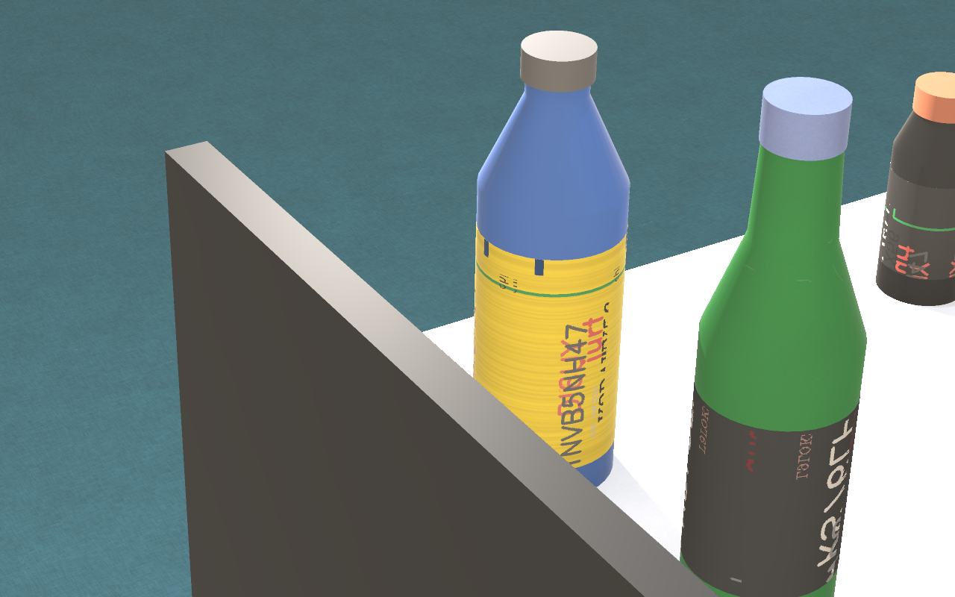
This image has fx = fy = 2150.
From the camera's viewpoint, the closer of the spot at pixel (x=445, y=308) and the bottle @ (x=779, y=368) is the bottle @ (x=779, y=368).
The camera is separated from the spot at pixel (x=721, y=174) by 10.3 feet.
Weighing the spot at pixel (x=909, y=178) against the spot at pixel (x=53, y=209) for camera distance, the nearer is the spot at pixel (x=909, y=178).
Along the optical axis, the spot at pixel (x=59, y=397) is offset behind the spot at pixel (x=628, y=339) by 5.2 feet.
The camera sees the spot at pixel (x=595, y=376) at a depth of 2.9 feet.
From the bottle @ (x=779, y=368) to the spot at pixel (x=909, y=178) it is 1.0 feet.
